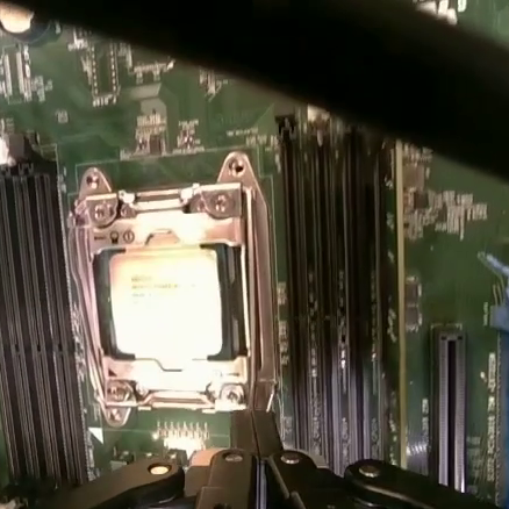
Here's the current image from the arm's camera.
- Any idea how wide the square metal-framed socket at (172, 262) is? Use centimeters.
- 7.6 cm
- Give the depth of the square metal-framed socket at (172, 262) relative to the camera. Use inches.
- 6.4 in
